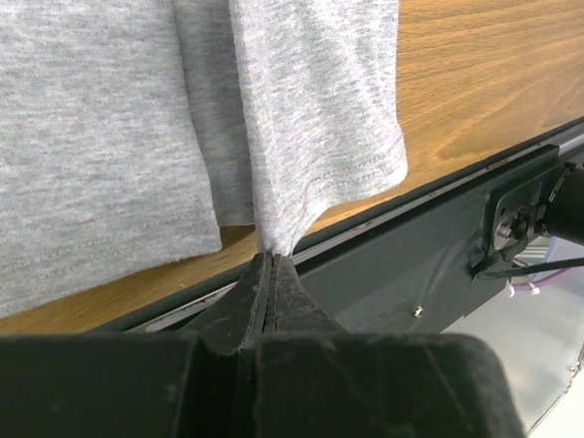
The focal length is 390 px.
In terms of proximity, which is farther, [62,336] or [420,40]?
[420,40]

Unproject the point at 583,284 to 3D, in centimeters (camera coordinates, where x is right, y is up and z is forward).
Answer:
(42.2, -9.5, 56.1)

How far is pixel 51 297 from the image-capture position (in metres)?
0.13

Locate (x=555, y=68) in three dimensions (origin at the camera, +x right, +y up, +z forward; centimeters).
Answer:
(19.6, 11.2, 28.9)

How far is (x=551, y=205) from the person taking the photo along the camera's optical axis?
1.088ft

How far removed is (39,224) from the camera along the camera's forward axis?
0.12m

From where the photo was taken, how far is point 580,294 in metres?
0.57

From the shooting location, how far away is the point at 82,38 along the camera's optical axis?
0.11 m

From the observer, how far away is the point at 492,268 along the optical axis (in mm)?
333

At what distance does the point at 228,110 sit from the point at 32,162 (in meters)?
0.07

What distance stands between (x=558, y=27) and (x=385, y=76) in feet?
0.60

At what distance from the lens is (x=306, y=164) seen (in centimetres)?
16.9

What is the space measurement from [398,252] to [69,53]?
203 mm

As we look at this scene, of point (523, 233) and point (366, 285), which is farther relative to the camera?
point (523, 233)

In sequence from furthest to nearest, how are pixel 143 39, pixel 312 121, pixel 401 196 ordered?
pixel 401 196 > pixel 312 121 > pixel 143 39

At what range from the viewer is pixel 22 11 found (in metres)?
0.10

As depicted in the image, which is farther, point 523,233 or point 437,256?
point 523,233

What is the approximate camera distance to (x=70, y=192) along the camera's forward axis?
12.4cm

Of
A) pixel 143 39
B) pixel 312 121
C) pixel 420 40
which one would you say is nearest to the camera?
pixel 143 39

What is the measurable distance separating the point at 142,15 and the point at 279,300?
96 millimetres

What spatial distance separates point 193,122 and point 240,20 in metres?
0.04

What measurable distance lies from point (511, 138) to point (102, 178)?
0.28 m

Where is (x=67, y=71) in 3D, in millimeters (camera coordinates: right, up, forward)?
(-66, 43, 113)
